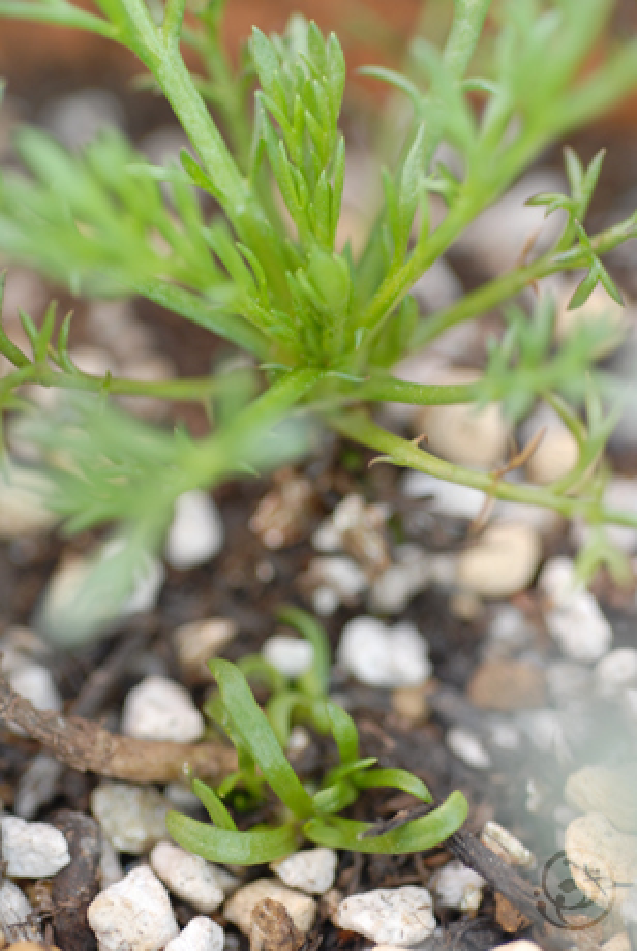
- What's the overall length of the narrow green seedling leaf @ (259, 737)?
- 12 millimetres
- How wide do my fingers need to spread to hold the narrow green seedling leaf @ (259, 737)?
- 2 millimetres
